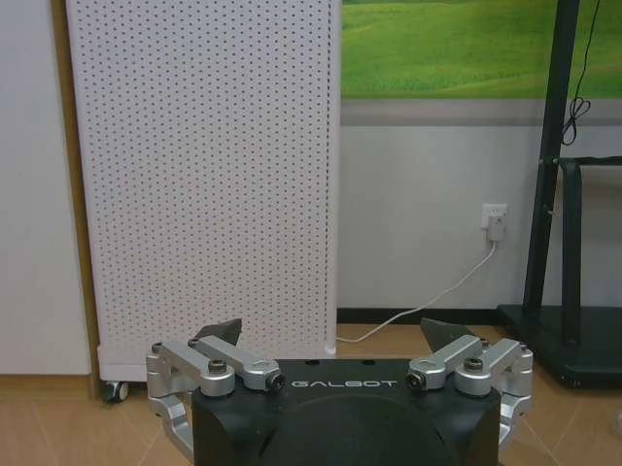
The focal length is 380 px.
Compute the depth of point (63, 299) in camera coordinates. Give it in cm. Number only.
85

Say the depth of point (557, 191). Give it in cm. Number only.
128

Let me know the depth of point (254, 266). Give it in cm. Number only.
83

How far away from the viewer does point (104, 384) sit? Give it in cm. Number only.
90

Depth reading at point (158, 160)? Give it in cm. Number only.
80

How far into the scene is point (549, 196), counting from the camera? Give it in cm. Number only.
116

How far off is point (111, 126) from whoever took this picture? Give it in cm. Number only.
79

